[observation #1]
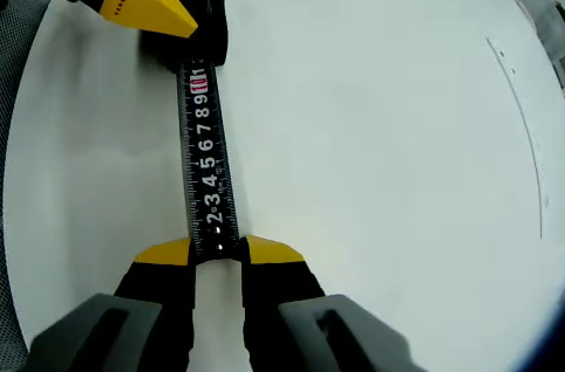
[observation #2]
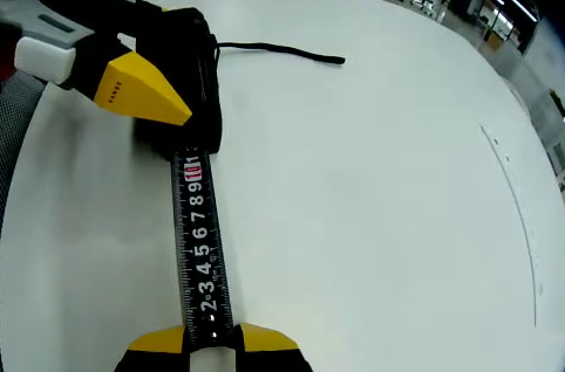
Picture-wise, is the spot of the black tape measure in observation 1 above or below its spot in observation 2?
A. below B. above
B
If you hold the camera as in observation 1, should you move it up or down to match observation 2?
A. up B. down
A
